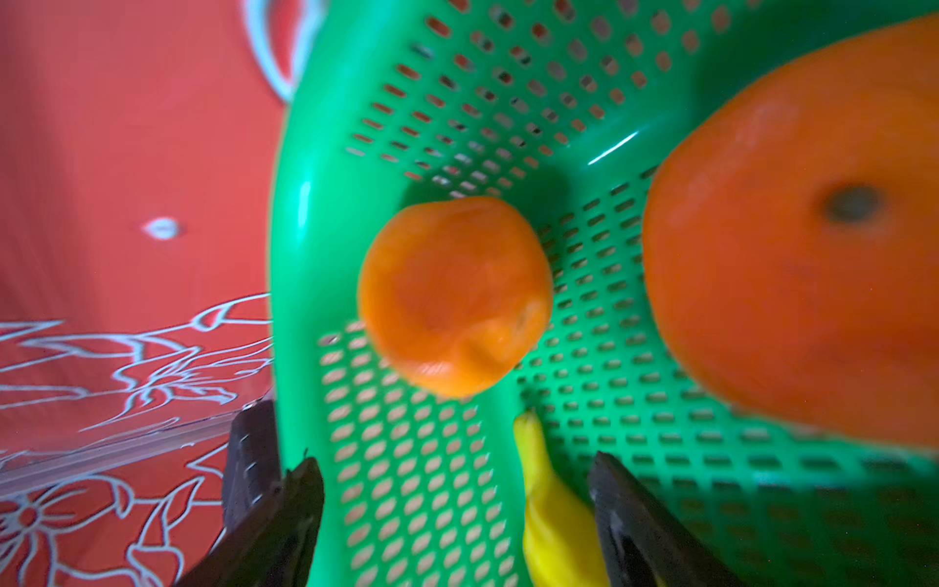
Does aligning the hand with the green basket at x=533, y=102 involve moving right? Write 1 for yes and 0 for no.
1
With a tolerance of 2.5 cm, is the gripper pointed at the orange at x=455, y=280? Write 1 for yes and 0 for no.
0
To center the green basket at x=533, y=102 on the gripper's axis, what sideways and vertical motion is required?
right: 2.3 cm, then up: 9.1 cm
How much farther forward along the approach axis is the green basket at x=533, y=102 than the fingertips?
around 6.2 cm
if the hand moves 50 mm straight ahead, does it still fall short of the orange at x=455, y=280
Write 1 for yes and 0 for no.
0
